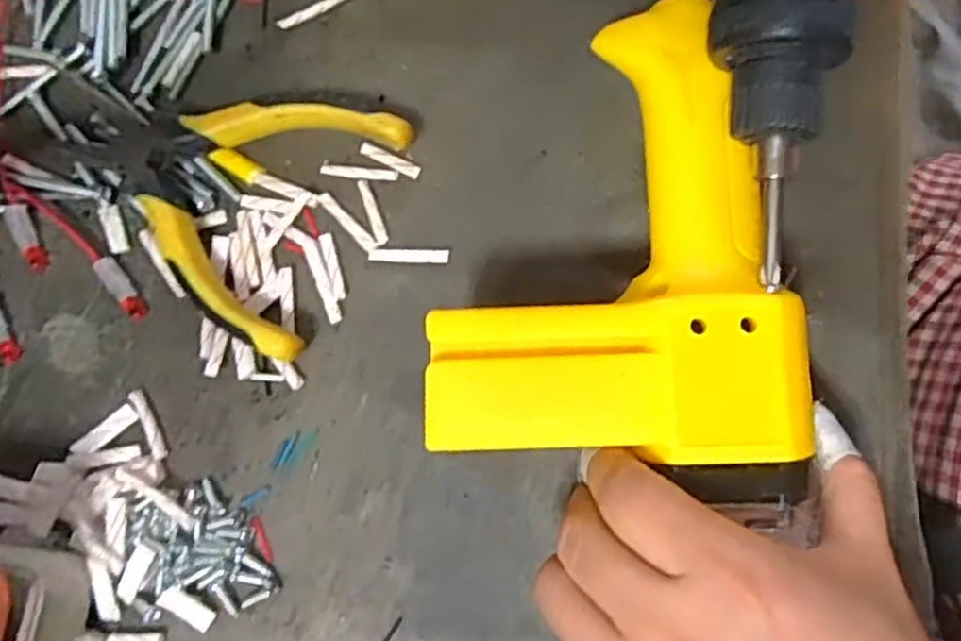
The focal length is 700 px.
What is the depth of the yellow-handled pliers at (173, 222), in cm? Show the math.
Edges: (46, 146), (412, 146)
True span across the view ≈ 14.0 cm
Apparent span = 412 − 46 = 366 px
Distance = focal length × true span / apparent span = 700 × 14.0 / 366 = 26.8 cm
